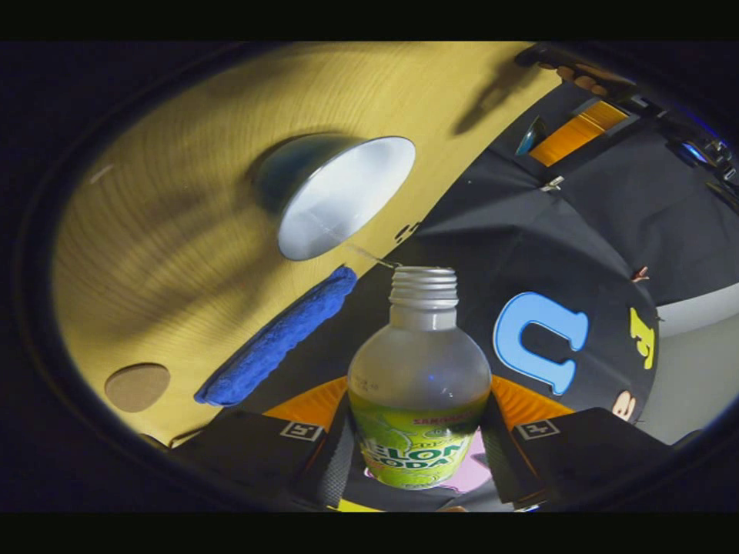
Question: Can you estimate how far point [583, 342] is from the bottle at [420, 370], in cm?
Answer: ~68.8 cm

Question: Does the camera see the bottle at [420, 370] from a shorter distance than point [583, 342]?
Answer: yes

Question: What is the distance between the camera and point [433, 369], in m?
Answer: ~0.083 m

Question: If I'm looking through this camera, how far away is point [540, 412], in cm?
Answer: ~6.8 cm

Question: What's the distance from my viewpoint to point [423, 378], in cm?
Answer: ~8.2 cm

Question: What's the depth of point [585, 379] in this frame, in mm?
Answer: ~423 mm

